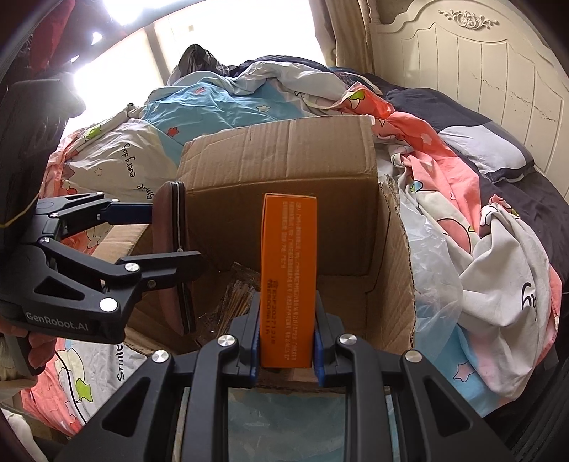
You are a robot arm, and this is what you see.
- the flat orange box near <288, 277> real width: 22 mm
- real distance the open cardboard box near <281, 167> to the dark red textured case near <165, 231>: 125 mm
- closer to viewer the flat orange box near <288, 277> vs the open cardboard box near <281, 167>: the flat orange box
